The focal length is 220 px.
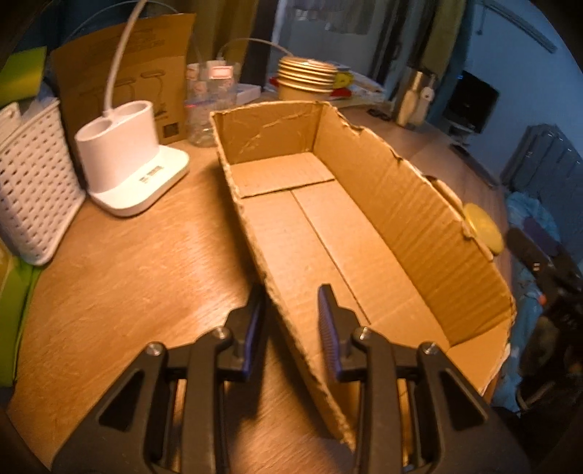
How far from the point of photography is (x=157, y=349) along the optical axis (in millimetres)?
64

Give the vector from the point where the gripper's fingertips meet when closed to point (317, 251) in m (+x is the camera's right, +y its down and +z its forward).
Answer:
(0.021, -0.023, 0.036)

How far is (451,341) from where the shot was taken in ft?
0.41

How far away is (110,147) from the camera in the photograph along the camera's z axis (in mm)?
140

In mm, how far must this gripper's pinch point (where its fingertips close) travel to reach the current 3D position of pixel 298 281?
20

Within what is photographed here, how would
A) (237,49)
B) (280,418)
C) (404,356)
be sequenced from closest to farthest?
(404,356) → (280,418) → (237,49)

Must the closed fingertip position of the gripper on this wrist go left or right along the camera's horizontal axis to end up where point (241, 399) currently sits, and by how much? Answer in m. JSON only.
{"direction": "left", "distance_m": 0.027}

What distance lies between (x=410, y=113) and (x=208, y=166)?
1.476 ft

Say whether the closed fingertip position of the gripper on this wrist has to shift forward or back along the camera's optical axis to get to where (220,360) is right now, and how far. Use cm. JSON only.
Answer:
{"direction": "back", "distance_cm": 6.3}

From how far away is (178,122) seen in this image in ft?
0.77

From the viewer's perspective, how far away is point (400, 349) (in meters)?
0.07

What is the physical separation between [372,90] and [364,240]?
54.9cm

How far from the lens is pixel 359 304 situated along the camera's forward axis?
5.64 inches

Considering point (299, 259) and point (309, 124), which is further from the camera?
point (309, 124)

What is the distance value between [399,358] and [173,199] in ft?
0.67

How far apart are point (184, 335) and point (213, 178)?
0.15 m

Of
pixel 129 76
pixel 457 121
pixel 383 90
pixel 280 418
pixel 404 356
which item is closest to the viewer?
pixel 404 356

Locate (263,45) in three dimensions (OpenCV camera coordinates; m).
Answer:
(-0.065, -0.484, 0.412)

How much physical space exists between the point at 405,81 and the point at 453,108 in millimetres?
1567

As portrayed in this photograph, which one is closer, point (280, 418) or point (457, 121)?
point (280, 418)

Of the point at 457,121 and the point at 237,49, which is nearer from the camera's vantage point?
the point at 237,49

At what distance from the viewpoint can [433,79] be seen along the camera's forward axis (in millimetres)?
311

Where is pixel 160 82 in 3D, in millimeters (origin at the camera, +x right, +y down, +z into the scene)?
(-148, -175, 180)

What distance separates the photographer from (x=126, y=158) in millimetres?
162

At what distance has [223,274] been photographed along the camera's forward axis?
146mm

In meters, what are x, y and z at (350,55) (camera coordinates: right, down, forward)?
(0.540, -1.584, 1.431)

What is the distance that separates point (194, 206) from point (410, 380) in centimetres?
19.2
